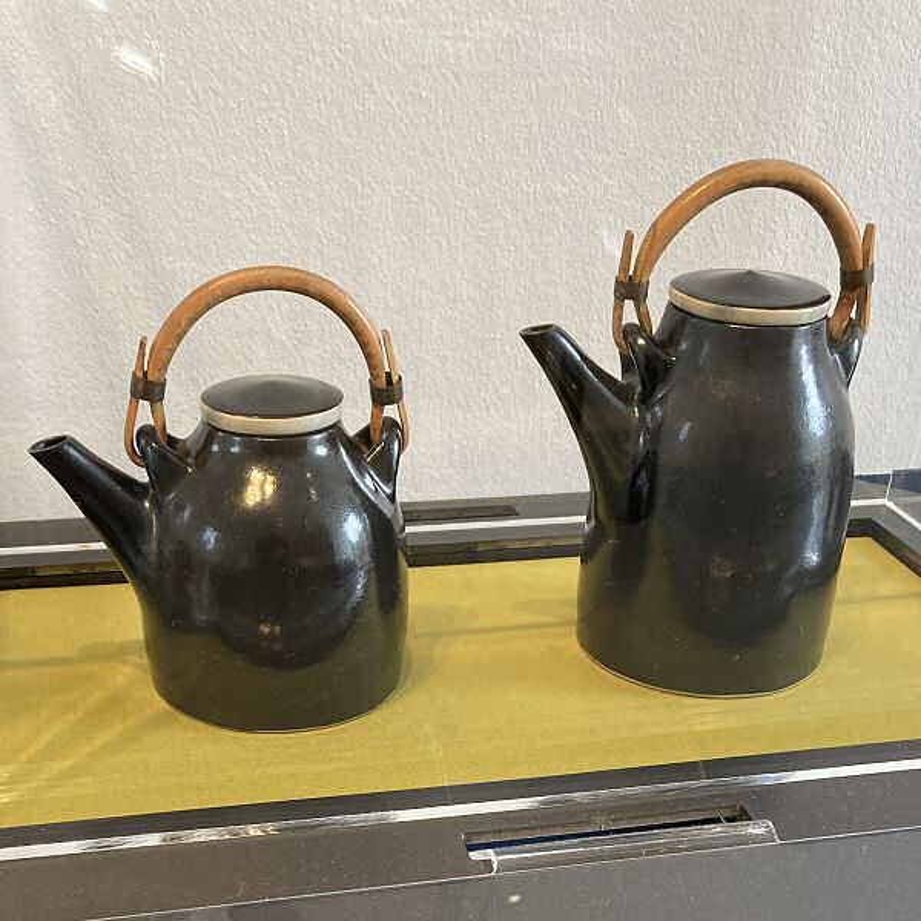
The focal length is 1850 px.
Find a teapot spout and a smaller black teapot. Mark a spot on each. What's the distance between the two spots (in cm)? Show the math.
Teapot spout: at (591, 410), depth ≈ 94.4 cm
Smaller black teapot: at (260, 528), depth ≈ 87.8 cm
Offset across the image ≈ 17.2 cm
Depth offset = 94.4 - 87.8 = 6.6 cm
Straight-line distance = √(offset across the image² + depth offset²) = √(17.2² + 6.6²) = 18.4 cm
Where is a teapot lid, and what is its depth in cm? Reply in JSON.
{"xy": [749, 297], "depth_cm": 91.7}
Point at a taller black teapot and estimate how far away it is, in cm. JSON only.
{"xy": [716, 455], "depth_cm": 91.4}
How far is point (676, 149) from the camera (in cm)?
117.0
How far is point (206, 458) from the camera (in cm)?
89.1
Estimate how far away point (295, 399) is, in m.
0.90
